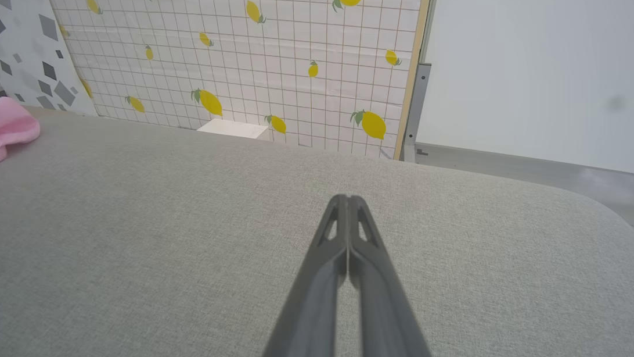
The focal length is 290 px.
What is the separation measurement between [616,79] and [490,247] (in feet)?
2.99

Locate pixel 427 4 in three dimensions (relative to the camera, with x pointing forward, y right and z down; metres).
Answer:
(0.696, 0.279, -0.437)

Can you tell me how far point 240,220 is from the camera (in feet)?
1.04

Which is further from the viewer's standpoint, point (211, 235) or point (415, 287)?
point (211, 235)

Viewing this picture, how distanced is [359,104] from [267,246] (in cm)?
69.4

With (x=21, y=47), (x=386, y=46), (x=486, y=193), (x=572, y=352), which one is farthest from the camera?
(x=21, y=47)

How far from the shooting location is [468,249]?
28.4 cm

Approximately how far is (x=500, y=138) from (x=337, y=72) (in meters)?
0.61

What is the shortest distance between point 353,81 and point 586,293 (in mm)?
741

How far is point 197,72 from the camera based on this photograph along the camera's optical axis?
3.280 ft

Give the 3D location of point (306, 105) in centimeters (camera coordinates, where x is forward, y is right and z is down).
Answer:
(94.5, -3.2, -23.8)

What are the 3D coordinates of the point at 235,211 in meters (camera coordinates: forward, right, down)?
(0.329, -0.090, 0.037)

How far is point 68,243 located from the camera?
292mm

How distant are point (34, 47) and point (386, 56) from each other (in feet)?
4.47

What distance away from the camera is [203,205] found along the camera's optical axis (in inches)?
13.26

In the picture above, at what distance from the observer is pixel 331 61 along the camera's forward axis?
0.84m

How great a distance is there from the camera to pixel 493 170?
101.2 centimetres

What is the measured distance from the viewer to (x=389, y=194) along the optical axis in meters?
0.36

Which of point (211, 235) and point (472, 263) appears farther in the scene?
point (211, 235)

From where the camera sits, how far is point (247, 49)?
901 millimetres

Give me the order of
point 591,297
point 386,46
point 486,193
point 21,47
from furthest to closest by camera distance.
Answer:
point 21,47
point 386,46
point 486,193
point 591,297

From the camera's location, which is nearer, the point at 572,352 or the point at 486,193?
the point at 572,352

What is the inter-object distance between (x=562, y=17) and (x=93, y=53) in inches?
60.50
